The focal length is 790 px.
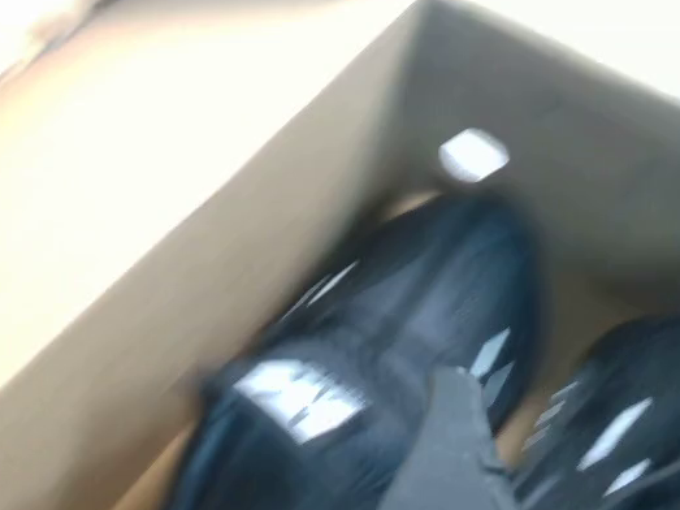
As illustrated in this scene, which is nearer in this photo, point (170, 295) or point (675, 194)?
point (170, 295)

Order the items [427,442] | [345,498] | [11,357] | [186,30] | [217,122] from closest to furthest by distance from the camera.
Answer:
[427,442] → [11,357] → [345,498] → [217,122] → [186,30]

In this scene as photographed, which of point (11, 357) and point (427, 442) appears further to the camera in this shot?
point (11, 357)

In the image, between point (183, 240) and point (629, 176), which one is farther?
point (629, 176)

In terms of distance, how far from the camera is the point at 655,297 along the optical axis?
1.166ft

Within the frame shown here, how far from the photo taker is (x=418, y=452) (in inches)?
3.41

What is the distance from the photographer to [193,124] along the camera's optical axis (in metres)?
0.28

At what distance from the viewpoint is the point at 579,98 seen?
29.6 cm

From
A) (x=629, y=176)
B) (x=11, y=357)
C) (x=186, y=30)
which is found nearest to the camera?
(x=11, y=357)

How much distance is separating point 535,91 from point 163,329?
16.6 cm

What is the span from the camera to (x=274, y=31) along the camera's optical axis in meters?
0.31

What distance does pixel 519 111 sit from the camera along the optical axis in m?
0.32

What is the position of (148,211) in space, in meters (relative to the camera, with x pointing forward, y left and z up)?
(0.254, 0.061, 0.014)

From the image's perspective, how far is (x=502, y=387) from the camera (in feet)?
1.07

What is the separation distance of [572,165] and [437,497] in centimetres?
26.7

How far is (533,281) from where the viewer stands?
1.123 ft

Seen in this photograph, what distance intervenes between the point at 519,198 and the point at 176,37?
0.543ft

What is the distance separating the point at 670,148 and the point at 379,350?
130 mm

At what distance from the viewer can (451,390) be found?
0.10 meters

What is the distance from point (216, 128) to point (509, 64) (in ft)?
0.38

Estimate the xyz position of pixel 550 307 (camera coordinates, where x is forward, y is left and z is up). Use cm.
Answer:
(37.6, -10.1, -2.5)

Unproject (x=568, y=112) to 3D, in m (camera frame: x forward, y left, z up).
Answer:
(0.303, -0.088, 0.055)

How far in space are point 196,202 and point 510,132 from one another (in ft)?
0.47
